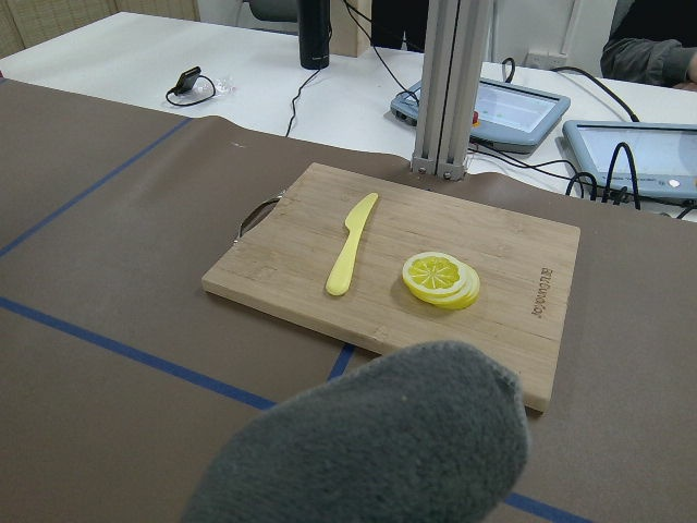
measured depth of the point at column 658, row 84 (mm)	1229
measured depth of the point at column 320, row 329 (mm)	451
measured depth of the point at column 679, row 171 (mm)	799
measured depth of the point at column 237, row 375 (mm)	422
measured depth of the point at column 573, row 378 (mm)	419
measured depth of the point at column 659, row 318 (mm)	467
